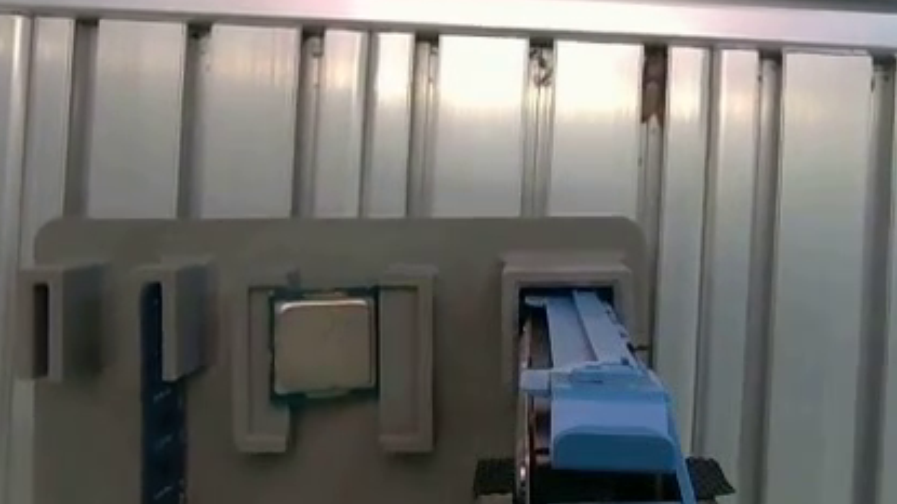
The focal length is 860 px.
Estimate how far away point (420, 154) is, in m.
0.301
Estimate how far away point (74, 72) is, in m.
0.300
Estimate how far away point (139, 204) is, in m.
0.297
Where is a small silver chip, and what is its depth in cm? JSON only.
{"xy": [323, 332], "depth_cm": 27.8}
